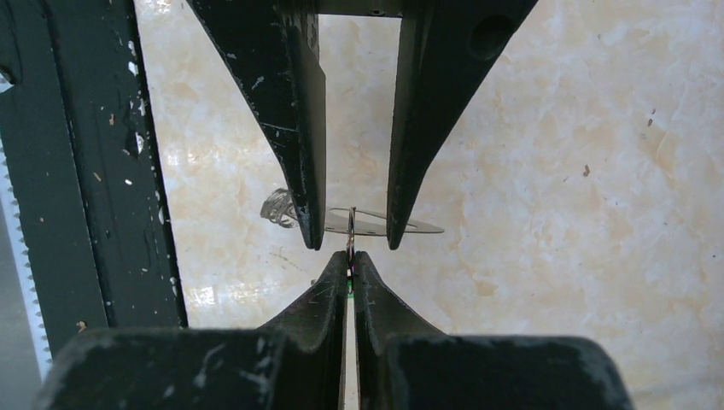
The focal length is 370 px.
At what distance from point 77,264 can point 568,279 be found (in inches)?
17.57

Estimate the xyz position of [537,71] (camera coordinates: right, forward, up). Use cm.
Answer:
(15.7, 32.8, 12.2)

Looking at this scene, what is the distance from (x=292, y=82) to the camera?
0.262 feet

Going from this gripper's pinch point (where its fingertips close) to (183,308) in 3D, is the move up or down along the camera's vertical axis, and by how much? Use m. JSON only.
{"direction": "down", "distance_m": 0.072}

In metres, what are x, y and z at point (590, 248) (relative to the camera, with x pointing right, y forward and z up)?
(0.218, 0.350, -0.039)

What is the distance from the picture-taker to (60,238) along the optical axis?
0.312 metres

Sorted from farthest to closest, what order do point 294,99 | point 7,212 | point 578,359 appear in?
point 7,212
point 294,99
point 578,359

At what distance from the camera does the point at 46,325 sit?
0.321 meters

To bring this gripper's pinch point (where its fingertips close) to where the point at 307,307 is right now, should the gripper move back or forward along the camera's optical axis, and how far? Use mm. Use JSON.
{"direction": "back", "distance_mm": 62}

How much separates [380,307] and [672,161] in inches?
15.50

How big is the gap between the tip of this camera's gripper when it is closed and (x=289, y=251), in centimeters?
19.5

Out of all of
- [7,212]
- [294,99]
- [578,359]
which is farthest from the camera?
[7,212]

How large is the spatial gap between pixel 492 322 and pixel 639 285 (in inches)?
5.97

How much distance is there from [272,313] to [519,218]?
0.245m

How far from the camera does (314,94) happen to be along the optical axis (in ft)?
0.332

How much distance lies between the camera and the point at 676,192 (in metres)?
0.350

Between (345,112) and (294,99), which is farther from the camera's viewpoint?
(345,112)

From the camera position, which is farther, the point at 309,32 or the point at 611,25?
the point at 611,25

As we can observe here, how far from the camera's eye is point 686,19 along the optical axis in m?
0.331

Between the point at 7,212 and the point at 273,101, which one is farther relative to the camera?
the point at 7,212

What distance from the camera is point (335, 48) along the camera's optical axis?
1.036ft

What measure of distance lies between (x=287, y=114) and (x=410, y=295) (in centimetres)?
28.5

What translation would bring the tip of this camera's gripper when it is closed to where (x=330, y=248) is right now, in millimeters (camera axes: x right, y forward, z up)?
(-25, 187, -17)

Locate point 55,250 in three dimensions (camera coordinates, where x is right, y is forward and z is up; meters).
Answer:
(-0.263, 0.313, -0.037)

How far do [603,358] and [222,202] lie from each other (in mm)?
326

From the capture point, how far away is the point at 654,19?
0.329m

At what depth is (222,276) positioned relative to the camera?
33.2 centimetres
